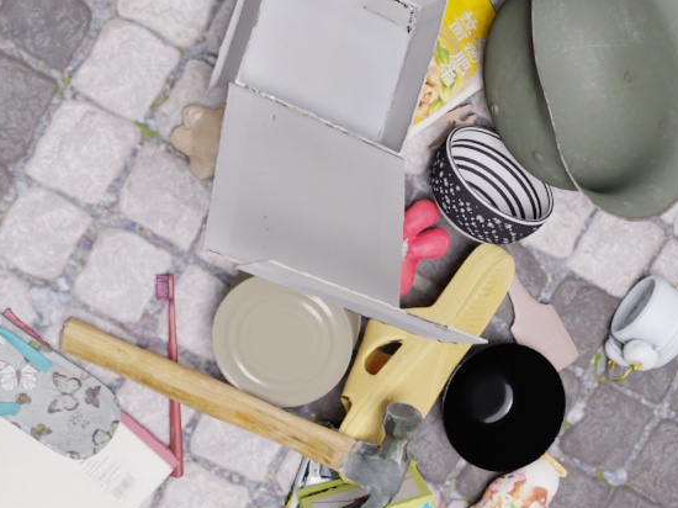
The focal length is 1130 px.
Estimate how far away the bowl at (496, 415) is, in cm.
109.5
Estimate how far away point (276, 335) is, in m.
0.978
